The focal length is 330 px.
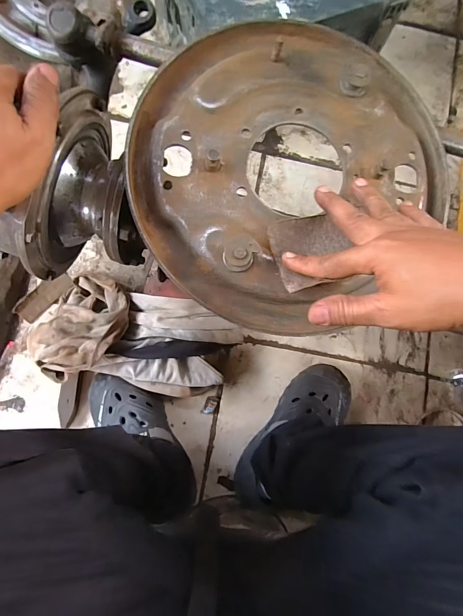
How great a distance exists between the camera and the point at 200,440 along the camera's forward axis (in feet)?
2.019

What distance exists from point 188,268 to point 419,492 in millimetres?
261

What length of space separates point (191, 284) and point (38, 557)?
0.221 metres

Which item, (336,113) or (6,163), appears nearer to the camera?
(6,163)

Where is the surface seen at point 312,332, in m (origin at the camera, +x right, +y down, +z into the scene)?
(0.073, 0.022, 0.300)

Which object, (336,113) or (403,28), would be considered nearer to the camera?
(336,113)

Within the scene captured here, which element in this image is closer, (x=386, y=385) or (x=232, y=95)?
(x=232, y=95)

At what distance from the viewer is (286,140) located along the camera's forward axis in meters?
0.715

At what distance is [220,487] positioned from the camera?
598 mm

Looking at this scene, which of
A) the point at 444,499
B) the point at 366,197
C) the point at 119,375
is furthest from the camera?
the point at 119,375

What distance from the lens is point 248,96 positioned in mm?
307

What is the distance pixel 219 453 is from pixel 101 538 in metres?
0.374

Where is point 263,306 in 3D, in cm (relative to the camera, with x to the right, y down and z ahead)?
(3.0, -0.2, 30.7)

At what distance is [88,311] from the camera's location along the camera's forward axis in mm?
556

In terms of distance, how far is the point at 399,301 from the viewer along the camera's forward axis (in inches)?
8.56

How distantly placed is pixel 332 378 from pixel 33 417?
54.2 cm

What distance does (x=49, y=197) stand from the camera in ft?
0.977

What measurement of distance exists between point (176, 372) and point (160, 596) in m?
0.319

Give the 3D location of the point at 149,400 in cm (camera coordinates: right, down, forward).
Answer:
(-14.1, 16.0, 57.2)

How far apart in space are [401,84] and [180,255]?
28.4 centimetres

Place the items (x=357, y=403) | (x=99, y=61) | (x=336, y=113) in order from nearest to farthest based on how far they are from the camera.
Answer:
(x=336, y=113) < (x=99, y=61) < (x=357, y=403)

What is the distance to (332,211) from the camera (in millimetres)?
282

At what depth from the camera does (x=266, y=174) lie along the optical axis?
702 millimetres
